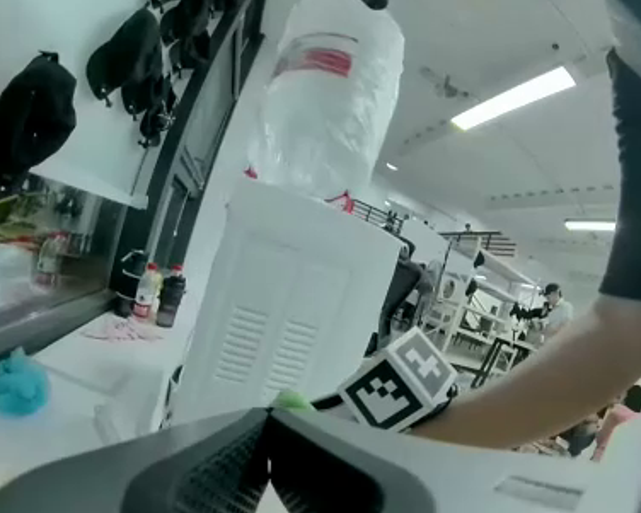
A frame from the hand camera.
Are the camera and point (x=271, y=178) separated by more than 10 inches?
Yes
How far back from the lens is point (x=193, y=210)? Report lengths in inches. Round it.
About 69 inches
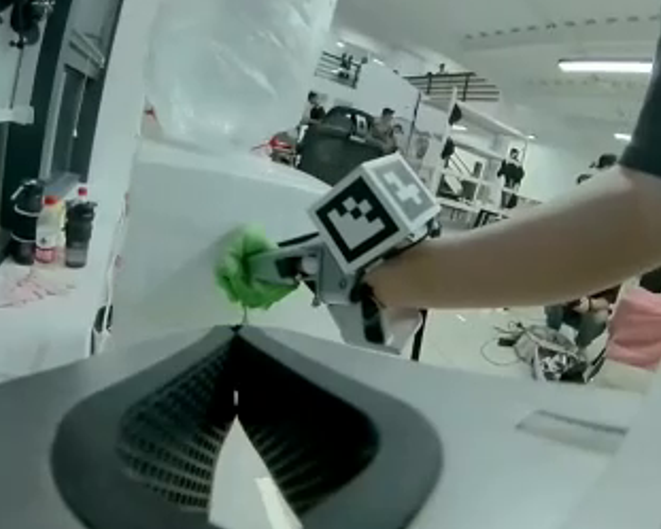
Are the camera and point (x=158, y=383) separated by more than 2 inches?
Yes
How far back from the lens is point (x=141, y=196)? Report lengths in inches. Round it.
About 12 inches
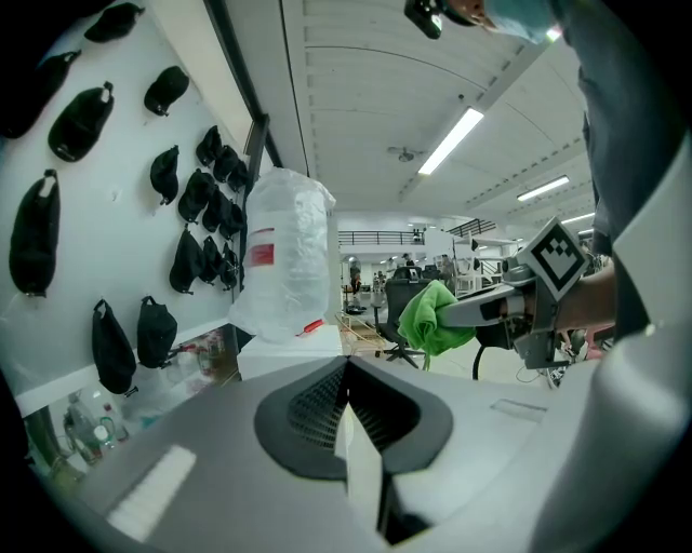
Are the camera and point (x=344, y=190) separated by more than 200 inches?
No
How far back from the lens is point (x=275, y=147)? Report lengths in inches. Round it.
About 61 inches
